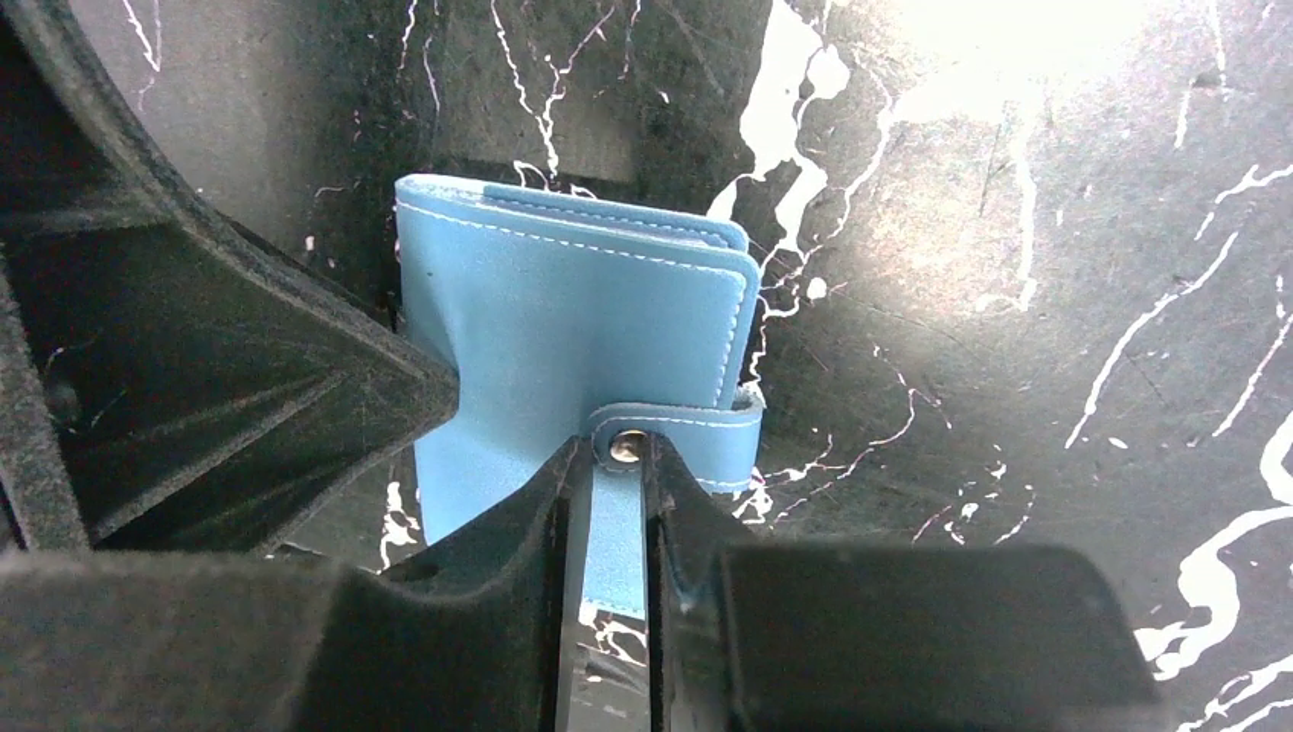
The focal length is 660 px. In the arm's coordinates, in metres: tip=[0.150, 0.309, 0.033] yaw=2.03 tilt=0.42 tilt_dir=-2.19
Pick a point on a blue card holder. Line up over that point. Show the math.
Blue card holder: pixel (581, 298)
Where the gripper would land: (612, 451)
Error right in the picture ≈ -0.006 m
Error up in the picture ≈ 0.035 m
Picture right, in the arm's axes = (cos(yaw), sin(yaw)) = (cos(2.03), sin(2.03)) = (-0.443, 0.896)
Picture up, in the arm's axes = (-sin(yaw), cos(yaw)) = (-0.896, -0.443)
Move = error right · picture right + error up · picture up = -0.006 · (-0.443, 0.896) + 0.035 · (-0.896, -0.443) = (-0.029, -0.021) m
Target = tip + move = (0.150, 0.309) + (-0.029, -0.021) = (0.121, 0.288) m
Distance to move = √((-0.029)² + (-0.021)²) = 0.036 m
Lined up already (within 0.02 m)? 0.036 ≥ 0.02, so no
